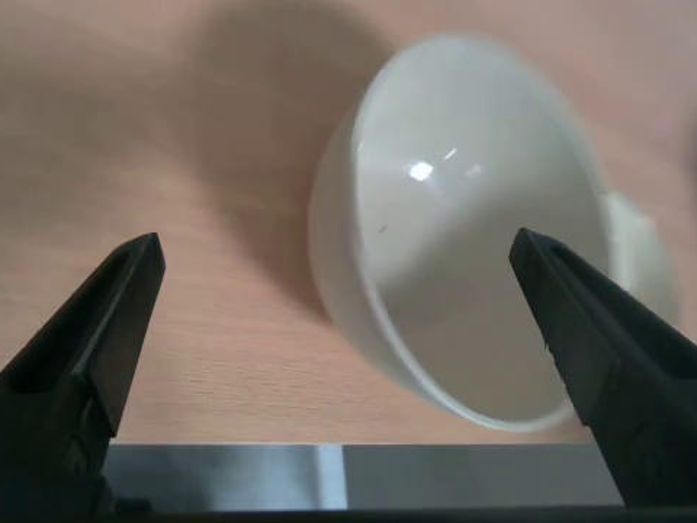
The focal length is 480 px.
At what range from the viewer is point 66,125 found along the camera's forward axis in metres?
0.150

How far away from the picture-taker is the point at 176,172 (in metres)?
0.171

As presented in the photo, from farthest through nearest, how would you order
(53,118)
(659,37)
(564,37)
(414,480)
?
(659,37) → (564,37) → (414,480) → (53,118)

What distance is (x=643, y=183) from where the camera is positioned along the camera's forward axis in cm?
42.4

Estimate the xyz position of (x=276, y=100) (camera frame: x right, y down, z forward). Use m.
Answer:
(-0.032, -0.070, 0.205)

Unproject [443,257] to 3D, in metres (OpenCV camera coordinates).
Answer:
(0.045, -0.002, 0.234)

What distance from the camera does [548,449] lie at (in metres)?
0.276

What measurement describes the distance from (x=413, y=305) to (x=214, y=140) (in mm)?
115

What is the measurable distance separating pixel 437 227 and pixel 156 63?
0.475 feet

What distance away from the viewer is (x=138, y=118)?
166 millimetres

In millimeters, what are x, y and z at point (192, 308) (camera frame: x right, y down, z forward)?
(-56, 17, 164)

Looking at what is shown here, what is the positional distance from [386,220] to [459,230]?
38mm

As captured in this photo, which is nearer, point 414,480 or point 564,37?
point 414,480

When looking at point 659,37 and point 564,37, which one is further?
point 659,37

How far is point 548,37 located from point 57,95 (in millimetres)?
353

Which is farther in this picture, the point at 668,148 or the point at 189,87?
the point at 668,148

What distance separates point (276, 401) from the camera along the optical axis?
177 mm

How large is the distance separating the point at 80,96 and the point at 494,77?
15.3 centimetres

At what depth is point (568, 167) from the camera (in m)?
0.210

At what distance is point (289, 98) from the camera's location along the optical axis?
0.210 metres

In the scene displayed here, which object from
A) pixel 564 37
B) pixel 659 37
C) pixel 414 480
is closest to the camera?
pixel 414 480

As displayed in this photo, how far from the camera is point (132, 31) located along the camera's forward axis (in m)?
0.172
